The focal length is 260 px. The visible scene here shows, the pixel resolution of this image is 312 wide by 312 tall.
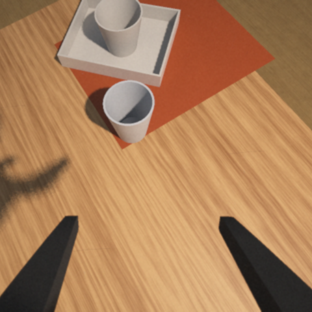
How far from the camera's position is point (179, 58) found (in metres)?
0.548

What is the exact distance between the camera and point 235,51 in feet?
1.829

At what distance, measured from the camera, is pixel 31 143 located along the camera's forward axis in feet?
1.566

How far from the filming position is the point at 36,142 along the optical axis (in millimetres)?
479

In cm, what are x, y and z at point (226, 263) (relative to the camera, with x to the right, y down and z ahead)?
(10.9, 17.0, 42.6)

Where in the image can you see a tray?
[144,55]

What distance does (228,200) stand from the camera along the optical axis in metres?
0.458

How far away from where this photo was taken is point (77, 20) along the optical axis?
0.541 meters

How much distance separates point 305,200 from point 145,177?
0.270 metres

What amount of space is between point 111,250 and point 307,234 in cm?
31.7

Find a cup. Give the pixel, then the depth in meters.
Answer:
(129, 109), 0.475 meters

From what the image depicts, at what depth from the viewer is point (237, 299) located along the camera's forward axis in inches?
16.17

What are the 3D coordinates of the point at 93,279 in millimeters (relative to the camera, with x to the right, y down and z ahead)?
(-102, 197, 408)

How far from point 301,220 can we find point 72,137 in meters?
0.420

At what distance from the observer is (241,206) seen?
1.497 ft

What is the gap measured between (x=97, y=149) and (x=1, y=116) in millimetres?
212
